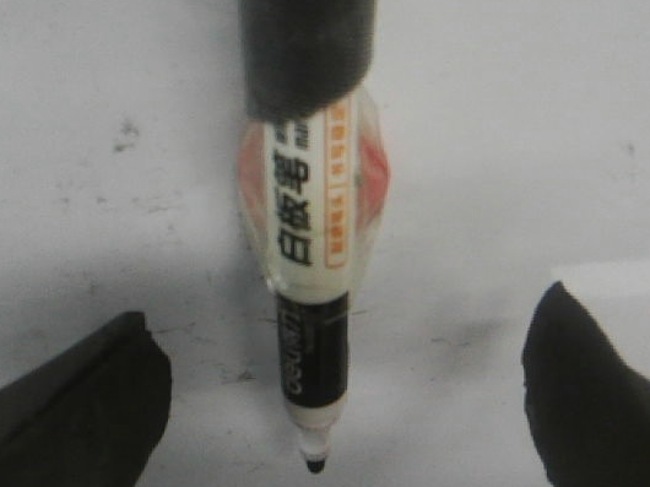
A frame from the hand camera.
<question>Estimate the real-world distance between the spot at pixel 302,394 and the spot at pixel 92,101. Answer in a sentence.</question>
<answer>Measured point to point, the spot at pixel 302,394 and the spot at pixel 92,101 are 7.1 centimeters apart.</answer>
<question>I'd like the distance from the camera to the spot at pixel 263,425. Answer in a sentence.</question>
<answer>The spot at pixel 263,425 appears at a camera distance of 16.4 centimeters.</answer>
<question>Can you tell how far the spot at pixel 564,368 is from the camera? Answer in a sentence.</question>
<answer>The spot at pixel 564,368 is at a depth of 9.8 centimeters.</answer>
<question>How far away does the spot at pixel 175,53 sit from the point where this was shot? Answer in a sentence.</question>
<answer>The image puts the spot at pixel 175,53 at a depth of 11.2 centimeters.</answer>
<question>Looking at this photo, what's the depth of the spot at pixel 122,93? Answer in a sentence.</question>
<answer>The camera's distance to the spot at pixel 122,93 comes out to 11.7 centimeters.</answer>
